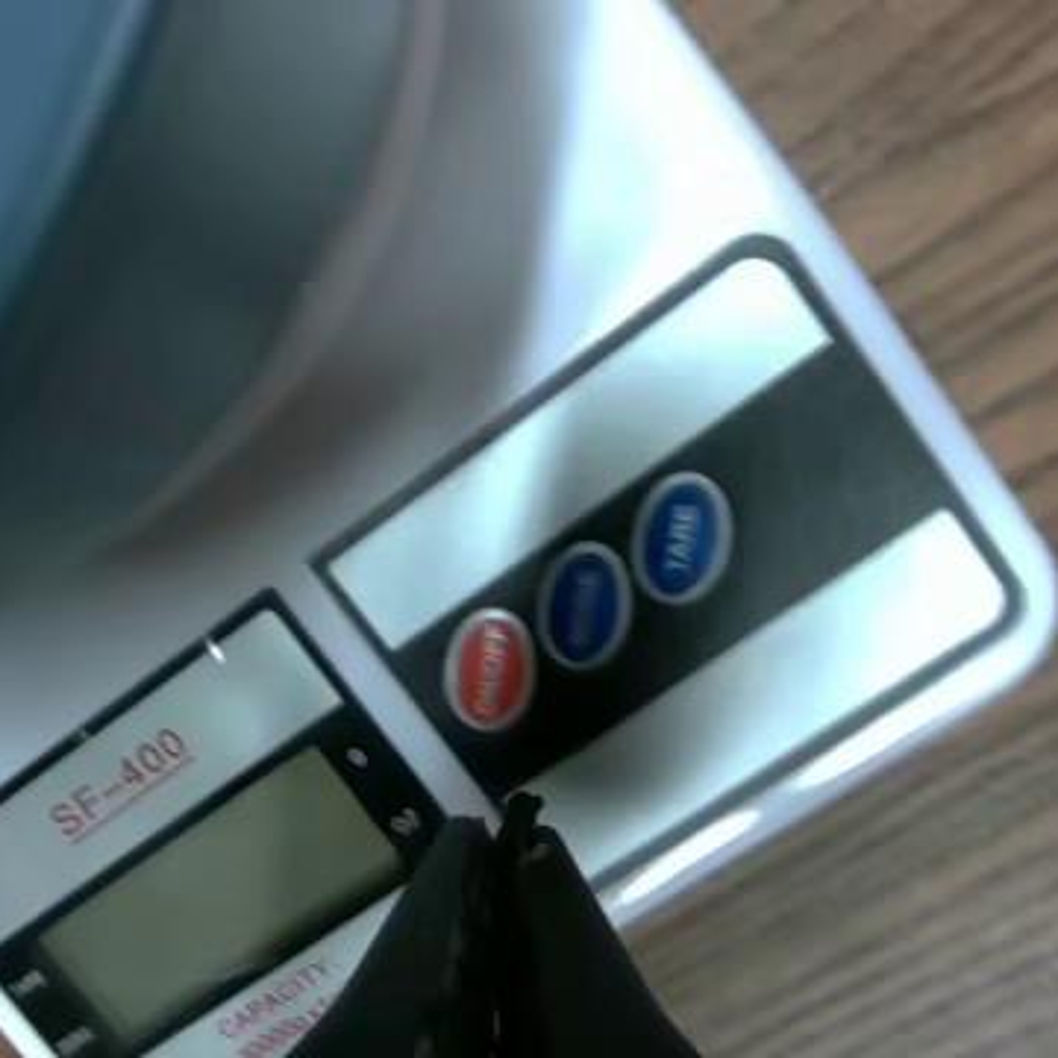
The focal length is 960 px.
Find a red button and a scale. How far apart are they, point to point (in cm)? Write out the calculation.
Red button: at (492, 648), depth ~ 11.8 cm
Scale: at (609, 559), depth ~ 11.5 cm
Difference across the image ~ 1.8 cm
Depth difference = 11.8 - 11.5 = 0.3 cm
Straight-line distance = sqrt(difference across the image**2 + depth difference**2) = sqrt(1.8**2 + 0.3**2) = 1.8 cm
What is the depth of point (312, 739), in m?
0.122
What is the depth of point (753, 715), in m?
0.116
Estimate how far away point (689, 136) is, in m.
0.109
